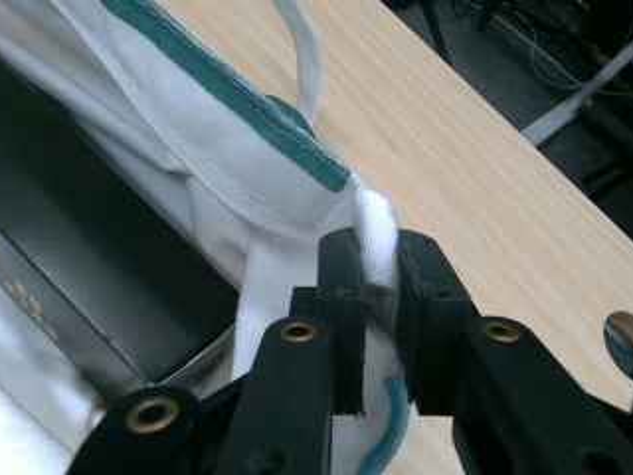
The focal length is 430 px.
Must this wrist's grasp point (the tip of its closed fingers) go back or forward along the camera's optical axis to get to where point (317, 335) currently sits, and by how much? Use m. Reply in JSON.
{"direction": "back", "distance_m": 0.041}

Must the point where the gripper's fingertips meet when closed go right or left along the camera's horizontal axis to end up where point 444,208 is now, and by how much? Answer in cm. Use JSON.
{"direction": "right", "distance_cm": 7.4}

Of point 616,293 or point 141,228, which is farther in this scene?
point 616,293

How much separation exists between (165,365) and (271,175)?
7.6cm

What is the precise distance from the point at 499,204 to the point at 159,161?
23.0 centimetres

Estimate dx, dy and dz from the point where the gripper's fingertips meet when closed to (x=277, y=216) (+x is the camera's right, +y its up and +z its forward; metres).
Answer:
(-0.026, 0.015, 0.026)

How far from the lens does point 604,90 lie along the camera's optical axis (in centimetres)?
152.4

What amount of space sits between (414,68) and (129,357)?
30.7 centimetres

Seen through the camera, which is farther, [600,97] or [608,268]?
[600,97]

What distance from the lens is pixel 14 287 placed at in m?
0.179

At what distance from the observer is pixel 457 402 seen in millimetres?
75

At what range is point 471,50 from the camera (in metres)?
1.446

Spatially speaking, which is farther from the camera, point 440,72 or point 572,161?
point 572,161

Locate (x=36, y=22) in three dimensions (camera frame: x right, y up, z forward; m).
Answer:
(-0.129, 0.099, 0.202)

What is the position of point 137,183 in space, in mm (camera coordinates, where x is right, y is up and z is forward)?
(-96, 29, 234)

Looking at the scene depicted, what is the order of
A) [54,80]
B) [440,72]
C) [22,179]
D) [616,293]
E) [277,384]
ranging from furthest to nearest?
1. [440,72]
2. [616,293]
3. [54,80]
4. [22,179]
5. [277,384]

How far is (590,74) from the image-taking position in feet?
5.215

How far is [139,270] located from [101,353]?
32 millimetres

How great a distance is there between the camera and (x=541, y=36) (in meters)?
1.614

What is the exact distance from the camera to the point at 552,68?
1.538 metres

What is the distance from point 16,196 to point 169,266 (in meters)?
0.060

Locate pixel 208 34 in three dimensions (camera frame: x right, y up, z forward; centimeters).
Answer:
(-7.6, 14.4, 30.6)

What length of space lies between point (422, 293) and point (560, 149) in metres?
1.515

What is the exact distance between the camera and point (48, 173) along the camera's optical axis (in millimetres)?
169

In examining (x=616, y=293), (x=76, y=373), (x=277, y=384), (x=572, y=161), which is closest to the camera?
(x=277, y=384)

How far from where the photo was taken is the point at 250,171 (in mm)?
129

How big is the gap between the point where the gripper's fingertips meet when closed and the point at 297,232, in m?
0.035
